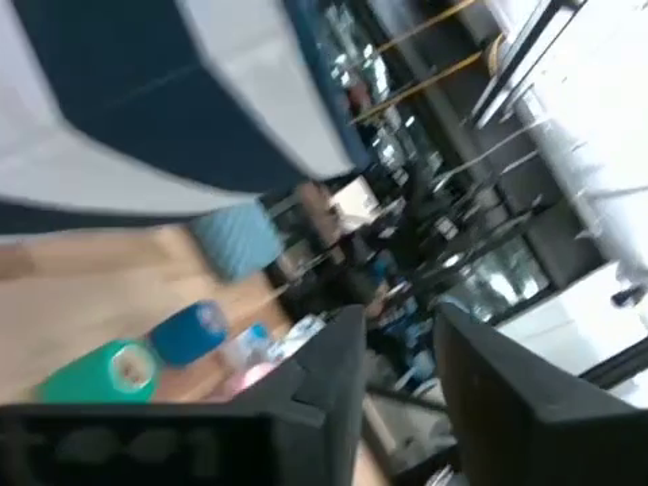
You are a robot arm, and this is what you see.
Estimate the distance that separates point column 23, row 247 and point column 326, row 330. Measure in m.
0.335 m
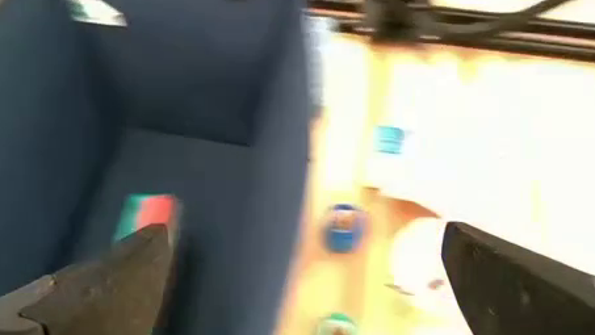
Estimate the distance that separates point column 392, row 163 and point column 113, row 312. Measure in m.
0.560 m
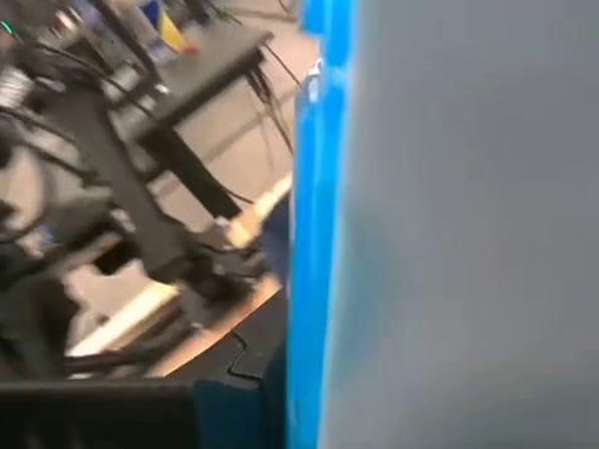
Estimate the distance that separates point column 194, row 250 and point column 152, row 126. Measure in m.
0.532 m
